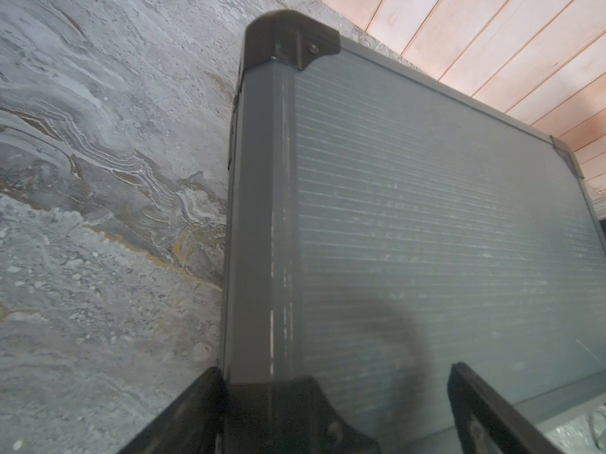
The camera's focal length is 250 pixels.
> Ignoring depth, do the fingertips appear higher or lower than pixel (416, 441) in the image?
In the image, the fingertips appear higher than pixel (416, 441).
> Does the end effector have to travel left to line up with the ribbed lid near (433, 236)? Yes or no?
No.
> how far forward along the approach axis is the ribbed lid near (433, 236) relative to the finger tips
Estimated 1.9 inches.
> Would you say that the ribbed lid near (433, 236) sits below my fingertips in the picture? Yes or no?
No.
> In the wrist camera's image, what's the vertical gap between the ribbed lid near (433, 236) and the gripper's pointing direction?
1.2 inches up.
